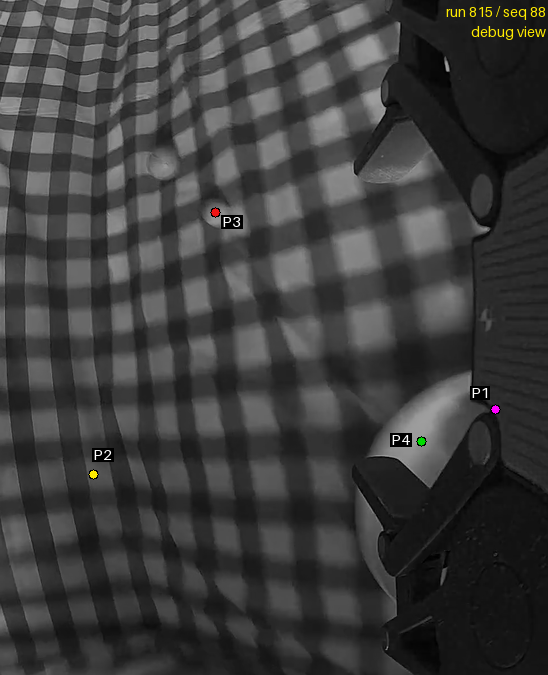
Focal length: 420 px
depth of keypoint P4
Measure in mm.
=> 269 mm or so.
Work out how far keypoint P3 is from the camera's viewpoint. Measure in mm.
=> The depth is 374 mm.
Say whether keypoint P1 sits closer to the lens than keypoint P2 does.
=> yes
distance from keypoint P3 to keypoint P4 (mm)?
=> Estimated: 263 mm.
